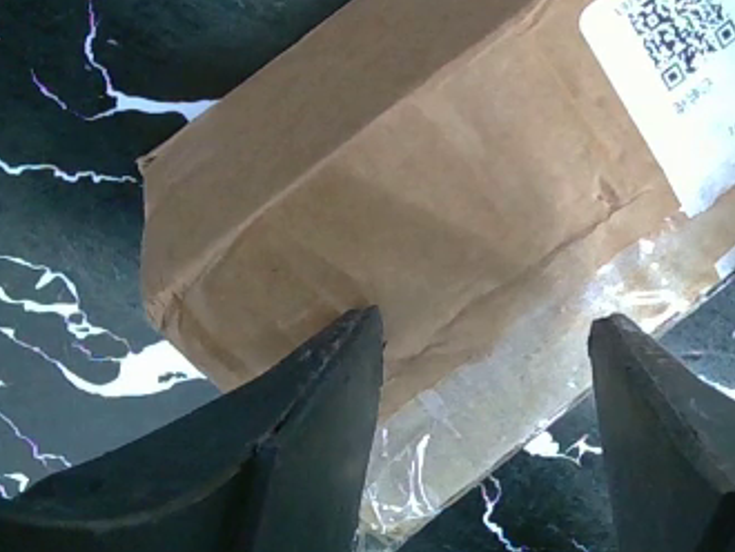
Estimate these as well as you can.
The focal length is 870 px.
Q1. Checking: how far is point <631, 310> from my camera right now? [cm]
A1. 15.9 cm

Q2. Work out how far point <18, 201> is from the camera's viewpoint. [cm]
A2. 19.9 cm

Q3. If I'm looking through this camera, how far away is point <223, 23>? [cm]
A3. 19.2 cm

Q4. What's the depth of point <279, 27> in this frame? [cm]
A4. 19.5 cm

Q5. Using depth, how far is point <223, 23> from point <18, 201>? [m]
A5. 0.059 m

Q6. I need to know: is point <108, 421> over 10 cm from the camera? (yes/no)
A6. yes

